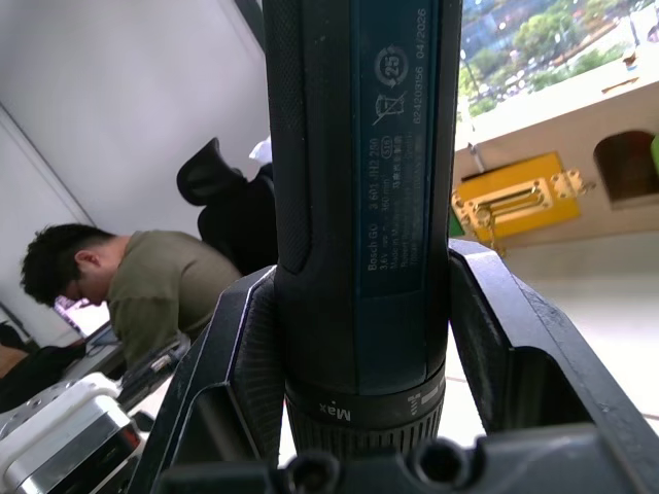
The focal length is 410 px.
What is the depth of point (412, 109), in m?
0.062
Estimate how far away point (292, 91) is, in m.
0.063
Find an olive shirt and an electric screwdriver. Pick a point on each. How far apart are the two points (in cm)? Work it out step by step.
Olive shirt: pixel (166, 308), depth ≈ 88.6 cm
Electric screwdriver: pixel (362, 71), depth ≈ 5.9 cm
Gap across the image ≈ 40.1 cm
Depth gap = 88.6 - 5.9 = 82.7 cm
Straight-line distance = √(gap across the image² + depth gap²) = √(40.1² + 82.7²) = 91.9 cm
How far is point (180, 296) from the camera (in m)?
0.895
